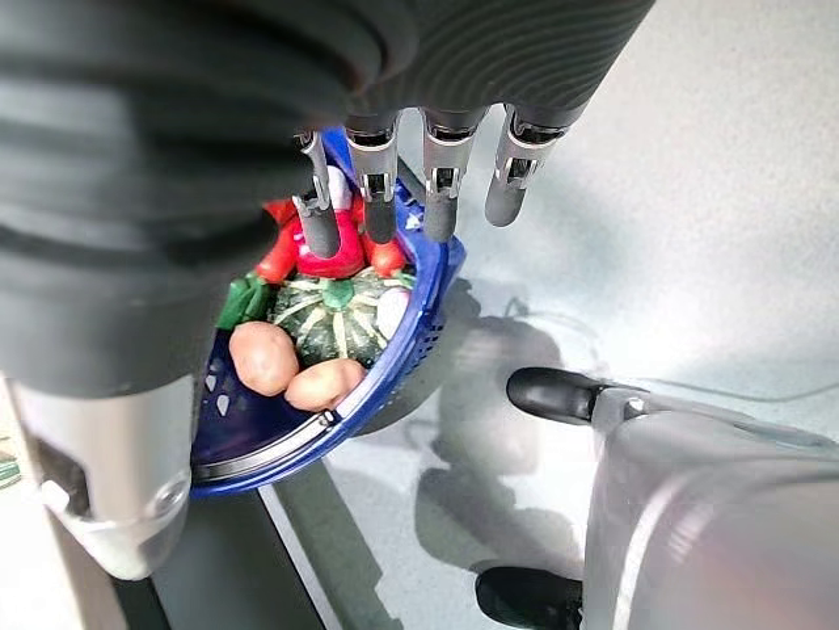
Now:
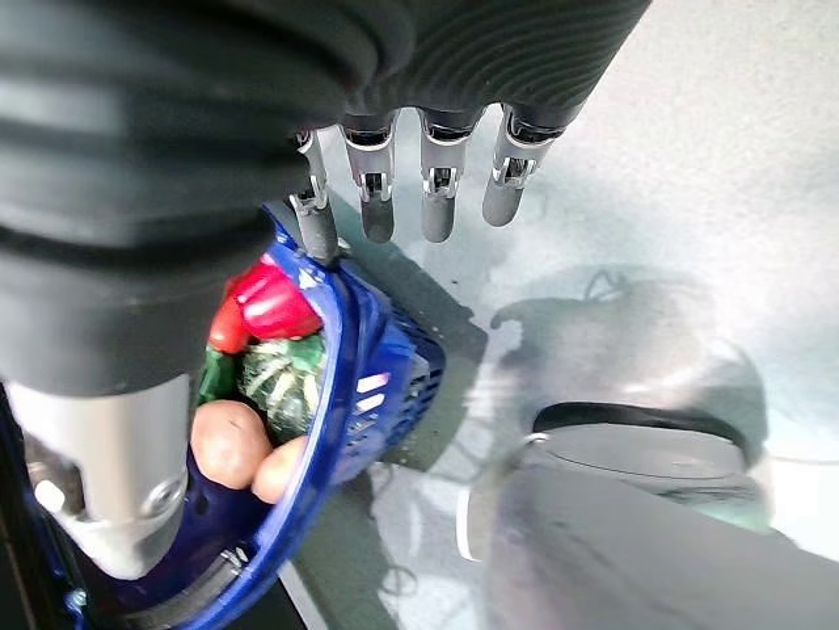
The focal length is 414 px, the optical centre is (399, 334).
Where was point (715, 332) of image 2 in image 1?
[659, 329]
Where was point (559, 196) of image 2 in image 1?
[559, 199]
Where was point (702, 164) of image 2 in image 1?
[673, 195]
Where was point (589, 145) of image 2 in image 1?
[590, 161]
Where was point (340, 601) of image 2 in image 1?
[315, 517]
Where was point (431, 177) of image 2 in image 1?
on the gripper
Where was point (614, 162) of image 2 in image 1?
[607, 179]
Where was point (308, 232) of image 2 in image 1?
on the gripper
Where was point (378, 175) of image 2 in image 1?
on the gripper
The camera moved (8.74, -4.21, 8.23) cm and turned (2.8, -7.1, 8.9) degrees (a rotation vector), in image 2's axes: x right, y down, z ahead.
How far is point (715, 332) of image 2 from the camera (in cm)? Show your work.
Same point in image 1: (659, 329)
Lens distortion: small
Corrected for the turn = (659, 329) rotated by (-2.8, 7.1, -8.9) degrees = (733, 302)
Shift in y = 302 - 332 = -30 px
Pixels from centre = 302 - 334 = -32 px
Depth = (focal length * move down - pixels from centre * move ahead) / shift = (414 * (-4.21) - (-32) * 8.23) / (-30) = (-1742.94 - (-263.36)) / (-30) = -1479.58 / (-30) = 49.3 cm
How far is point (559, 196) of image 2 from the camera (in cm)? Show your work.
Same point in image 1: (559, 199)
Lens distortion: small
Corrected for the turn = (559, 199) rotated by (-2.8, 7.1, -8.9) degrees = (595, 186)
Shift in x = 595 - 559 = 36 px
Pixels from centre = 595 - 399 = 196 px
Depth = (focal length * move right - pixels from centre * move ahead) / shift = (414 * 8.74 - 196 * 8.23) / 36 = (3618.36 - 1613.08) / 36 = 2005.28 / 36 = 55.7 cm
